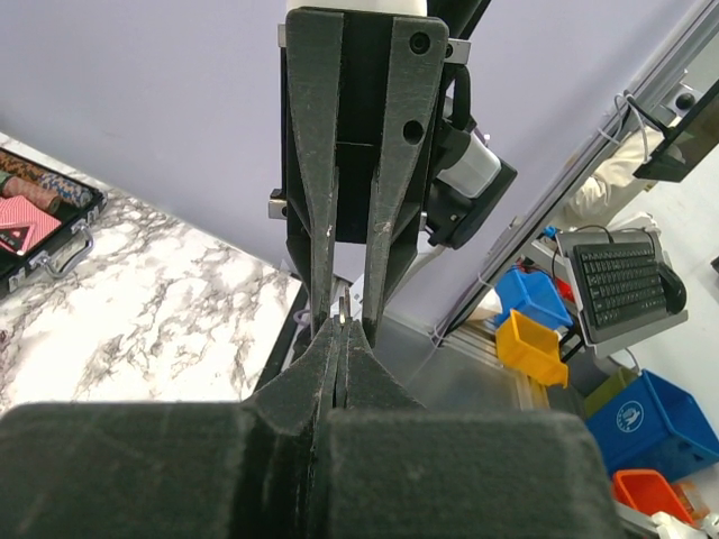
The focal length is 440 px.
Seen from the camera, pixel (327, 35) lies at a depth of 6 inches.
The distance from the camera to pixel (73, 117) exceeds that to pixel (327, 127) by 26 inches.
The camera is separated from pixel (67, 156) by 35 inches.
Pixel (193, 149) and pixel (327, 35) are 30 inches apart.
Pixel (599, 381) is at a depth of 102 inches.
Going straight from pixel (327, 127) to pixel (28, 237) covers 27 inches.
